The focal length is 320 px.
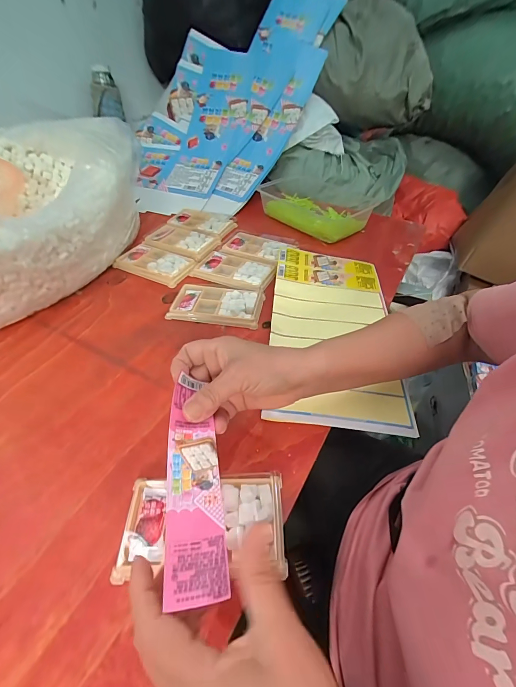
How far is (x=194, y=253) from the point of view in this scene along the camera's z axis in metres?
0.58

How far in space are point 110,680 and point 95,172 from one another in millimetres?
571

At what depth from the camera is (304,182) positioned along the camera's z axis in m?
0.74

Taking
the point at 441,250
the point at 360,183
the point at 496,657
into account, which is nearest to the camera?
the point at 496,657

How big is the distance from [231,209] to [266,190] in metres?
0.10

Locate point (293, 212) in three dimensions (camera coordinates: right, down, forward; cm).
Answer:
(7.3, -27.0, 66.0)

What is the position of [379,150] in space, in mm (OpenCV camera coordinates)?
(372, -588, 977)

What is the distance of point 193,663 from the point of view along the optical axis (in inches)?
6.15

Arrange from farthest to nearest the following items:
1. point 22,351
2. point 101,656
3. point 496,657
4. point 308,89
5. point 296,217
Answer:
point 308,89, point 296,217, point 22,351, point 101,656, point 496,657

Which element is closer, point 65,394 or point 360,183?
point 65,394

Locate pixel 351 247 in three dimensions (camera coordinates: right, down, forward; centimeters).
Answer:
(17.8, -18.4, 61.1)

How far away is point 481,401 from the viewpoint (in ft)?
0.85

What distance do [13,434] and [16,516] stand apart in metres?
0.09

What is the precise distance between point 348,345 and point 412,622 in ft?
0.68

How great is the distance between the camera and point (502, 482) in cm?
20.6

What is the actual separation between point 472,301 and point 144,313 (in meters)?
0.42

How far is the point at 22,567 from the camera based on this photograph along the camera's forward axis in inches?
10.17

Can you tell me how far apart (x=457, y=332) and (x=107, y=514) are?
1.240 ft

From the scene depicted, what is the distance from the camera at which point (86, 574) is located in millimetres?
257

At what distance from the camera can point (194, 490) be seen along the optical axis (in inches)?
8.92

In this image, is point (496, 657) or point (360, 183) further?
point (360, 183)

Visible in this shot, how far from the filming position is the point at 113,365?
16.08 inches

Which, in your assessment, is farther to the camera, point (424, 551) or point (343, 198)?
point (343, 198)
